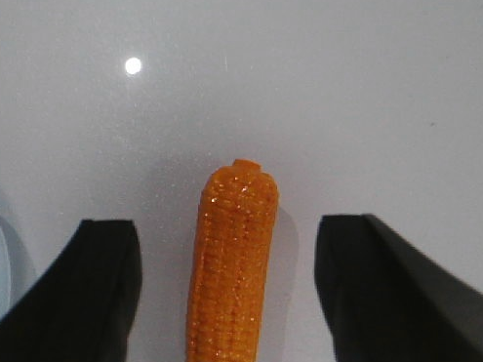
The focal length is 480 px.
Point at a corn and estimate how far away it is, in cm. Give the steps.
Position in the image: (237, 208)
Edge pixels: (193, 260), (266, 271)
Span in pixels = sqrt((266 - 193)**2 + (271 - 260)**2) = 74 px
Real span ~ 4.1 cm
Distance = focal length * real span / span in pixels = 480 * 4.1 / 74 = 26.6 cm
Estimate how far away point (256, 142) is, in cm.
33.0
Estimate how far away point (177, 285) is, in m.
0.30
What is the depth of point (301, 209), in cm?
31.3
